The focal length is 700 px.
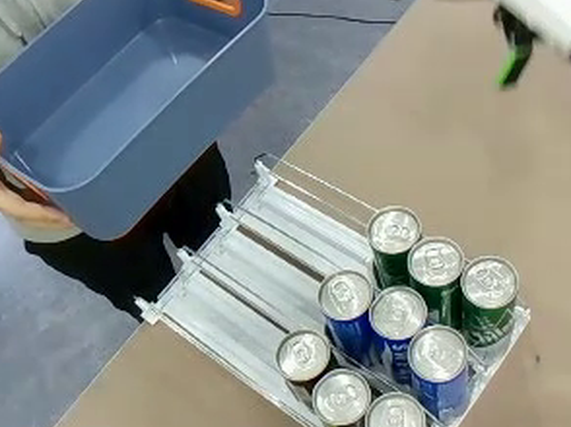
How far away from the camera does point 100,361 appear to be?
1.830 metres

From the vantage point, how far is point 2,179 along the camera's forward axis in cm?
63.9

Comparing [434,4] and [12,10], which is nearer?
[12,10]

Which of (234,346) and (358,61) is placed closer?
(234,346)

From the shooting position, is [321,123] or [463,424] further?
[321,123]

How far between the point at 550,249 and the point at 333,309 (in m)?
0.291

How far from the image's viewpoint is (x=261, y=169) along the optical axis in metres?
0.882

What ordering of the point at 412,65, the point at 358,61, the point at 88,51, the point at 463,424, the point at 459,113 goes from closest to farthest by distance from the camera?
1. the point at 463,424
2. the point at 88,51
3. the point at 459,113
4. the point at 412,65
5. the point at 358,61

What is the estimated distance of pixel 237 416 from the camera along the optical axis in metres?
0.740

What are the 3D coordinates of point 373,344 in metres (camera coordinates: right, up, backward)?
(0.083, -0.121, -0.641)

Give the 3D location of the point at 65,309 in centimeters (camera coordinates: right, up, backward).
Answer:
(-63.8, -27.7, -194.7)

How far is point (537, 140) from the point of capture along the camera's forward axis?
83.6 cm

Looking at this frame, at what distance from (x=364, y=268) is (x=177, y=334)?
0.232 metres

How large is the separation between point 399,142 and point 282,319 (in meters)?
0.274

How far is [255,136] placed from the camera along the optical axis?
2.163 m

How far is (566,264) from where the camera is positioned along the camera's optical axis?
29.25 inches

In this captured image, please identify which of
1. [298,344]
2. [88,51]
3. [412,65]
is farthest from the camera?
[412,65]

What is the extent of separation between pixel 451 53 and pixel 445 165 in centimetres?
19.4

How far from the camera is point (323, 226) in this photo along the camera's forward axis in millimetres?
838

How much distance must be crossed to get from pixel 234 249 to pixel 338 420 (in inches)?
12.29

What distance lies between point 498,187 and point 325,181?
21.5 cm

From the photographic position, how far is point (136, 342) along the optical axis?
81.5 centimetres

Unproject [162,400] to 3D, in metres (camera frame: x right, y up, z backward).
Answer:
(-0.139, -0.213, -0.769)
